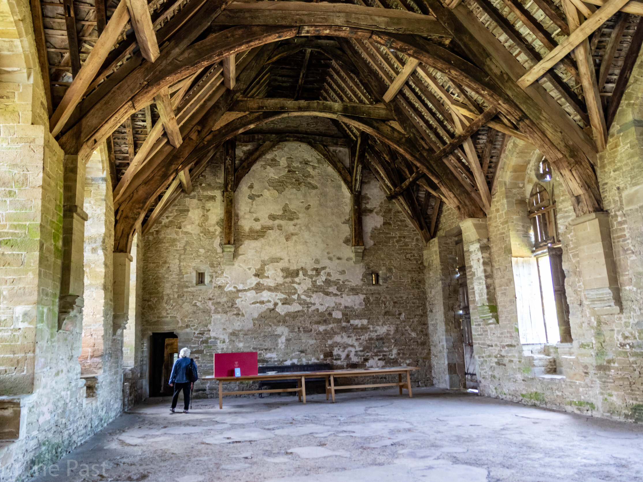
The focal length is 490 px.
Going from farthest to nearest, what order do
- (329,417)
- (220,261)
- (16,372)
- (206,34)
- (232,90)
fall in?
(220,261) → (232,90) → (329,417) → (206,34) → (16,372)

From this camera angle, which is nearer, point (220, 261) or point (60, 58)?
point (60, 58)

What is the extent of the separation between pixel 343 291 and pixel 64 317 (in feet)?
20.4

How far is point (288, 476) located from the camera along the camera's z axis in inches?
139

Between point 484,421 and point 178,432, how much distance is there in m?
3.47

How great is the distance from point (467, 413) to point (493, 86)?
408 centimetres

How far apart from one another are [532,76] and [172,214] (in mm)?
6619

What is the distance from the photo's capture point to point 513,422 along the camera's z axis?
5537 mm

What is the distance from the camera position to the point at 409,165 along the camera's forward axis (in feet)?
30.6

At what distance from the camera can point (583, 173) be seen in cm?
586

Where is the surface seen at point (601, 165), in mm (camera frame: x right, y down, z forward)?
(3304, -891, 5846)

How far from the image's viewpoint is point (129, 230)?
7.18 meters

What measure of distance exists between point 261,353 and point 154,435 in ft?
13.2

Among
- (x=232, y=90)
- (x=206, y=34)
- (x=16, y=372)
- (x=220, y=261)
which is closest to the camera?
(x=16, y=372)

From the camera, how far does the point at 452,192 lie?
8.04m

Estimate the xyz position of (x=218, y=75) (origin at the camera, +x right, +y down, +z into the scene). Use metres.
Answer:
(-1.40, -2.26, 6.62)

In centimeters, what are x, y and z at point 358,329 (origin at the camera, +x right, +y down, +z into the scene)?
(74, 179, 985)

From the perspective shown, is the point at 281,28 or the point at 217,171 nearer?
the point at 281,28

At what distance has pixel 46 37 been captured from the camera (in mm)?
4048

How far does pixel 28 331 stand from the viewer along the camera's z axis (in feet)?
12.4

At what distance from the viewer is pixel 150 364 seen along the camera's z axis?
9509 mm

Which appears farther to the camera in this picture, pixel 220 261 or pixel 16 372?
pixel 220 261

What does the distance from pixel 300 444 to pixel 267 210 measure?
19.4ft
